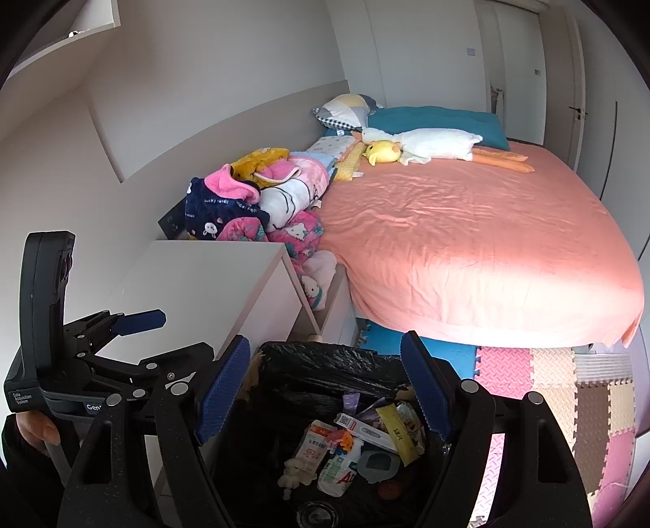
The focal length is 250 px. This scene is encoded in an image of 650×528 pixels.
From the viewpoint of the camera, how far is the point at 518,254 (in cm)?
66.3

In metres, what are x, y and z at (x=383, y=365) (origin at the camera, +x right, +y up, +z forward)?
(0.089, -0.142, 0.359)

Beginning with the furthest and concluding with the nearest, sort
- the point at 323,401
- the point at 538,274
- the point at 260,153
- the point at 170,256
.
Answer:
the point at 260,153, the point at 538,274, the point at 170,256, the point at 323,401

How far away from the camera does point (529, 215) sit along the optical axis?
0.770m

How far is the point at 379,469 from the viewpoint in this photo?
346 millimetres

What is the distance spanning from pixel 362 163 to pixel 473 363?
3.912 ft

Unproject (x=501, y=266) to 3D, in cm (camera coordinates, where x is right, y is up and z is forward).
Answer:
(57.4, 2.3, 66.8)

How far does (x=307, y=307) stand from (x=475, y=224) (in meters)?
0.699

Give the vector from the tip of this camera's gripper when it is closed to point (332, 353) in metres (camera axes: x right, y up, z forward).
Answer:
(0.009, -0.092, 0.258)

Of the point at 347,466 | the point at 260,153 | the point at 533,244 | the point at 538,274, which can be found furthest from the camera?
the point at 260,153

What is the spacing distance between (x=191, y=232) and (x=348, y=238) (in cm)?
53.5

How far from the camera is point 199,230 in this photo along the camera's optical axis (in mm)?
681

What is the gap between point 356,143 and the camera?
4.744 ft

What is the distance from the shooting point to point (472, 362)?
2.902 ft

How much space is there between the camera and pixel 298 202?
0.880m

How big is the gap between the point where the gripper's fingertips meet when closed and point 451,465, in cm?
9.3

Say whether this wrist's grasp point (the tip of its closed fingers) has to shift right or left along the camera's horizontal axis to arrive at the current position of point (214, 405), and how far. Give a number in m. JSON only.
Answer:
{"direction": "left", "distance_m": 0.039}

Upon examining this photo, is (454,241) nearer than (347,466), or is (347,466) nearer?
(347,466)

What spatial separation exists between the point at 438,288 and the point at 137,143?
1069 mm

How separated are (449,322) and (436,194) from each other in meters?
0.557

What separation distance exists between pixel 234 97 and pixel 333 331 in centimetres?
105.2

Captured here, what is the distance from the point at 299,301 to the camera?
56.0cm

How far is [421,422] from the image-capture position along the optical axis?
1.317 ft

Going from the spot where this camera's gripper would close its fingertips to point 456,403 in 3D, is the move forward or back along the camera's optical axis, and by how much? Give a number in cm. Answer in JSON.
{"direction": "back", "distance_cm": 6.2}

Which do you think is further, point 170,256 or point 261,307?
point 170,256

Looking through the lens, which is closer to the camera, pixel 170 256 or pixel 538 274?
pixel 170 256

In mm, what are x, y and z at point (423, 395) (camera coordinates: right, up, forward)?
(38, -48, 84)
